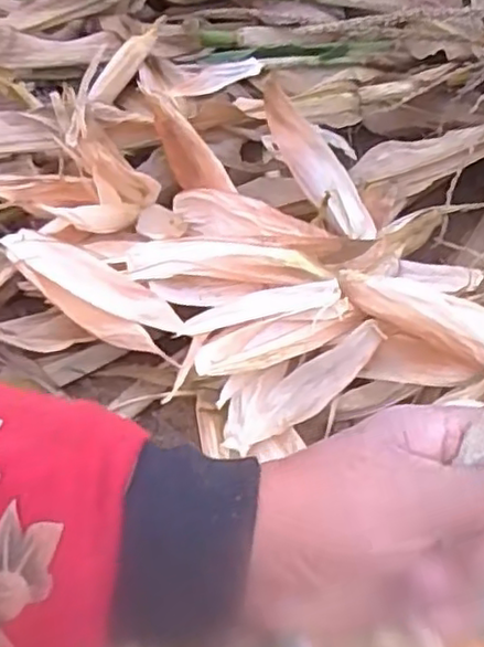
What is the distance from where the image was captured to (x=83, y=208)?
72.7 cm

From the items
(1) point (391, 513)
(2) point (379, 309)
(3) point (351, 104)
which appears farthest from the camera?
(3) point (351, 104)

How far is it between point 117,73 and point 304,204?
1.159ft

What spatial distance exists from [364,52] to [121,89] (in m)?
0.34

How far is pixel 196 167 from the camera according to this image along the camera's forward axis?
73.6cm

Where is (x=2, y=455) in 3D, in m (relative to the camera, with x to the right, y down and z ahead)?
(-0.080, 0.043, 0.253)

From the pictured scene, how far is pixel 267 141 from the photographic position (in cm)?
72.0

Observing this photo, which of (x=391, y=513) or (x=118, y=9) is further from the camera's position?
(x=118, y=9)

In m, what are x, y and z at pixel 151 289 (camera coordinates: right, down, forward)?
(-0.084, -0.033, 0.678)

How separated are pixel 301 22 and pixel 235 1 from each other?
3.87 inches

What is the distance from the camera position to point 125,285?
68.4 centimetres

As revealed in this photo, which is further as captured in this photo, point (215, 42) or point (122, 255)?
point (215, 42)

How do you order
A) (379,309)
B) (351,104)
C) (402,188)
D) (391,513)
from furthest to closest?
(351,104) → (402,188) → (379,309) → (391,513)

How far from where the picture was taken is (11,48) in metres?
0.89

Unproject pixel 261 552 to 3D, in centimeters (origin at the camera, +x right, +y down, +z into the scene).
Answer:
(0.7, 7.8, 25.5)

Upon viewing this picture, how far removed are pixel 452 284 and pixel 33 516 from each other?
500mm

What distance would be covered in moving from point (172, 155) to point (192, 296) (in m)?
0.16

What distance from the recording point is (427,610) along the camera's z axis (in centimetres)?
27.2

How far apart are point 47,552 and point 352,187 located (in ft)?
1.82

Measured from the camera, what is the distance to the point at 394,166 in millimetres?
755

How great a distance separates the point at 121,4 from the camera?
972mm

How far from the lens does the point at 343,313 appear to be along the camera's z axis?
2.066ft

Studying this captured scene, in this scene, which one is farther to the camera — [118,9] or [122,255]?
[118,9]
